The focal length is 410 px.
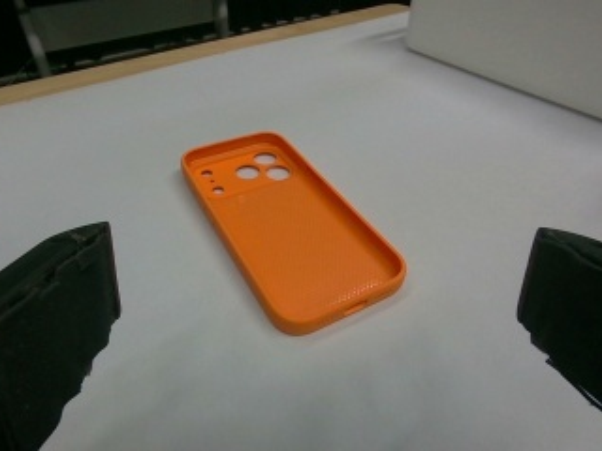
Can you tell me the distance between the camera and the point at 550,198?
274mm

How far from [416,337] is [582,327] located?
0.119m

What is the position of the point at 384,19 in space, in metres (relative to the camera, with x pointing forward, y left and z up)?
(0.560, -0.113, 0.280)

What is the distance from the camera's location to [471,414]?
16.5cm

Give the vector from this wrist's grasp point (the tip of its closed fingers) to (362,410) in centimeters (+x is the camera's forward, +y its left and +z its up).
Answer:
(4.9, -2.0, -6.6)

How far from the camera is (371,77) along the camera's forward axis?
407 mm

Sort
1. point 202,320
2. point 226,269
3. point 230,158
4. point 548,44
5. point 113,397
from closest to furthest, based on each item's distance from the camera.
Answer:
point 113,397
point 202,320
point 226,269
point 230,158
point 548,44

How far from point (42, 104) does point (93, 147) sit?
0.318 ft

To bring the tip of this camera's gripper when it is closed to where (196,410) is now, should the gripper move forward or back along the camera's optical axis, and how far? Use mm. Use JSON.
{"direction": "forward", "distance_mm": 45}

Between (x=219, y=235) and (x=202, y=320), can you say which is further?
(x=219, y=235)

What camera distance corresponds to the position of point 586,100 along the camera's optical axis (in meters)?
0.355

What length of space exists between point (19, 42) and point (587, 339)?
1.814m

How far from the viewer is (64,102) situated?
348 mm

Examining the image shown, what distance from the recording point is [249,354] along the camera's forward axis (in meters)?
0.179

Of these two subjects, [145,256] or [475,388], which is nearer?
[475,388]

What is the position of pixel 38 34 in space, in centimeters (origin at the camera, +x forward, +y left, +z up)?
(137.8, 92.1, 67.1)

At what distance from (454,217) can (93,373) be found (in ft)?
0.698

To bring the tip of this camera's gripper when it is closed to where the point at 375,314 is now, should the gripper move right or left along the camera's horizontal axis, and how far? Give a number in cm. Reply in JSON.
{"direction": "right", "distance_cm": 3.2}

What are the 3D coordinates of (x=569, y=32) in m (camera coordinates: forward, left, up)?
(0.343, -0.218, 0.157)

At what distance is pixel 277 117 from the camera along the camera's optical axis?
34.0 cm

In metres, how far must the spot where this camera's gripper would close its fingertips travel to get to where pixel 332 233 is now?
0.124

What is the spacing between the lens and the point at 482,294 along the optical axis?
0.211m

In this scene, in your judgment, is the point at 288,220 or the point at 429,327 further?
the point at 288,220

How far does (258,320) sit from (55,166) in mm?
193

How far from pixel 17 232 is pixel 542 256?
25.4cm

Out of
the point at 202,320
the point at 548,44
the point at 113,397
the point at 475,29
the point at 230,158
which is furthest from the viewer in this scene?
the point at 475,29

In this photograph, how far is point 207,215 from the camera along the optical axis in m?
0.240
